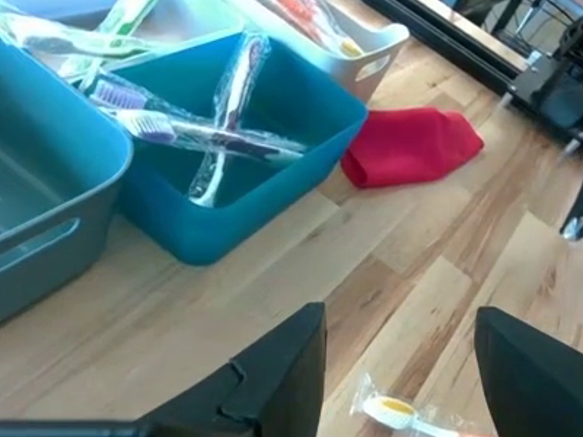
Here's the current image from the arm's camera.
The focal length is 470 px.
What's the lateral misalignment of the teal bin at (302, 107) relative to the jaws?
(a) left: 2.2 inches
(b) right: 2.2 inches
(a)
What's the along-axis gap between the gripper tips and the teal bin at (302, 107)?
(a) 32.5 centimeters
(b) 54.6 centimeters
(a)
